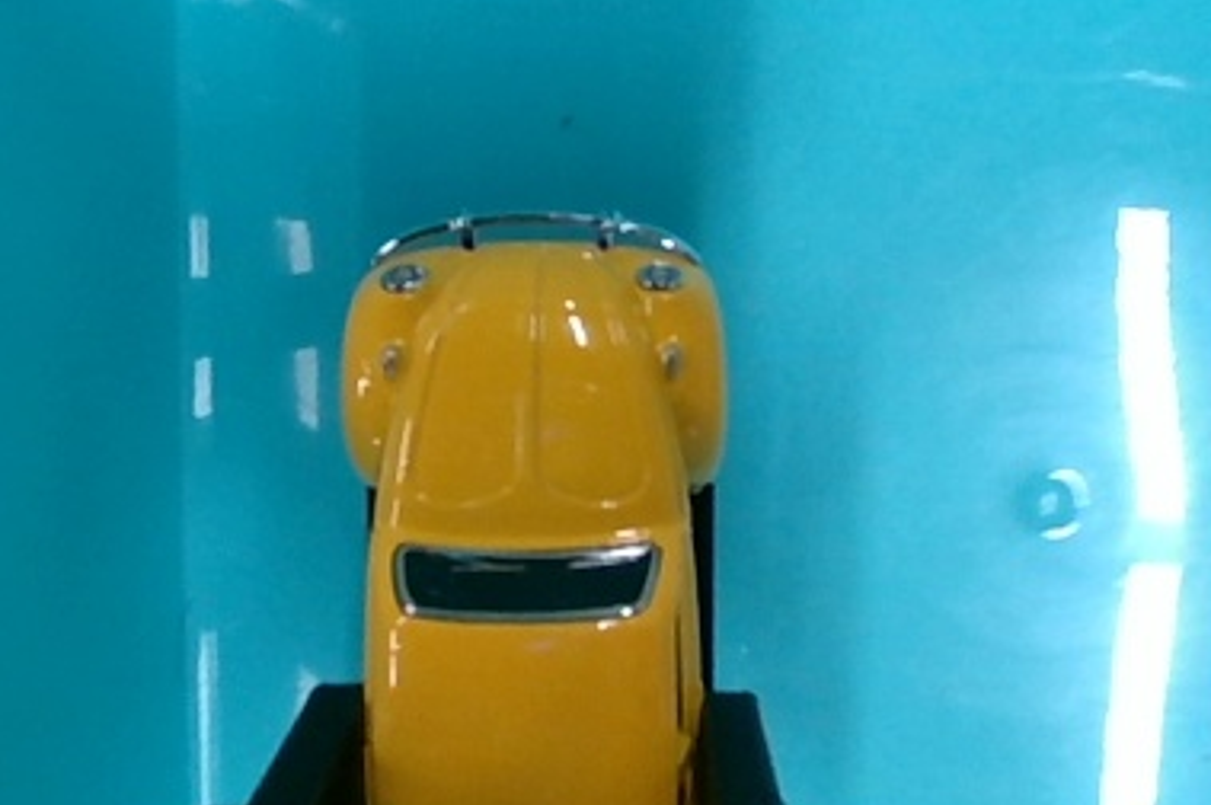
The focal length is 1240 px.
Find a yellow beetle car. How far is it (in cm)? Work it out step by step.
Location: (532, 356)
Endpoints: (369, 629), (701, 629)
Size in the image = 701 - 369 = 332 px
Physical size ~ 3.7 cm
Depth = focal length * physical size / size in the image = 1240 * 3.7 / 332 = 13.8 cm
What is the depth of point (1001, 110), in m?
0.197
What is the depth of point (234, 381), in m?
0.212
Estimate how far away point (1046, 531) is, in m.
0.197
